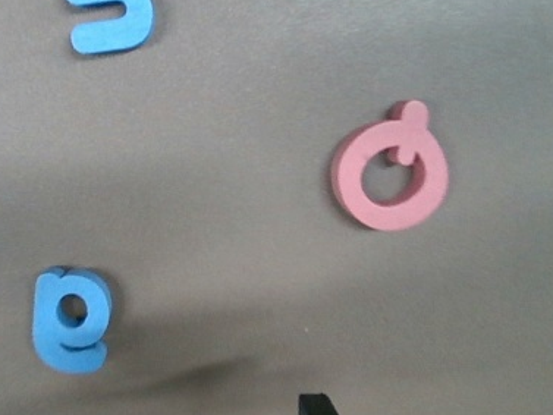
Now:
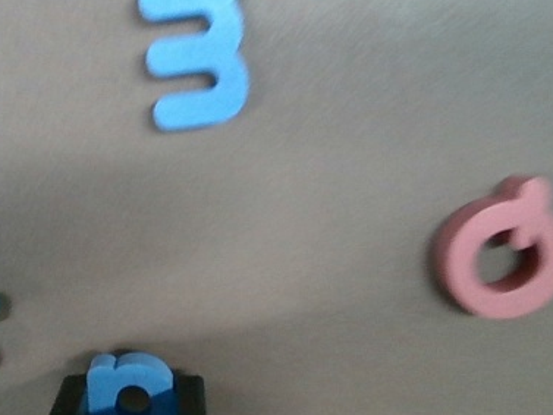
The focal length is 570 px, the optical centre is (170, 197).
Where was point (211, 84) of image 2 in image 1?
[122, 13]
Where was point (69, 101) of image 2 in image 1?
[0, 31]
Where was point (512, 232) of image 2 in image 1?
[394, 150]
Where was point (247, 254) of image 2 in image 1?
[161, 171]
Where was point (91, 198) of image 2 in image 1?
[21, 119]
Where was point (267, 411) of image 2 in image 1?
[183, 316]
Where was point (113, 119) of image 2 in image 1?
[39, 47]
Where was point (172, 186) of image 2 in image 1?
[92, 108]
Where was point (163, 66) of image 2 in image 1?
out of view
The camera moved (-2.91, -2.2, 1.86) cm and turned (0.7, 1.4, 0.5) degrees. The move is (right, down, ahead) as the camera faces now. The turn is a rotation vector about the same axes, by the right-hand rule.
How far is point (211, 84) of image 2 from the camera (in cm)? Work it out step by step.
In image 1: (122, 13)
Lens distortion: small
With the camera's turn undone = (122, 13) rotated by (-0.7, -1.4, -0.5) degrees = (107, 21)
Shift in x = 107 - 211 = -104 px
Pixels from centre = 107 - 170 = -63 px
Depth = (focal length · move right - pixels from centre · move ahead) / shift = (570 · (-2.91) - (-63) · 1.86) / (-104) = (-1658.7 - (-117.18)) / (-104) = -1541.52 / (-104) = 14.8 cm
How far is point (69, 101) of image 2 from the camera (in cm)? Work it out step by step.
In image 1: (0, 31)
Lens distortion: small
With the camera's turn undone = (0, 31) rotated by (-0.7, -1.4, -0.5) degrees = (-16, 39)
Shift in x = -16 - 69 = -85 px
Pixels from centre = -16 - 170 = -186 px
Depth = (focal length · move right - pixels from centre · move ahead) / shift = (570 · (-2.91) - (-186) · 1.86) / (-85) = (-1658.7 - (-345.96)) / (-85) = -1312.74 / (-85) = 15.4 cm
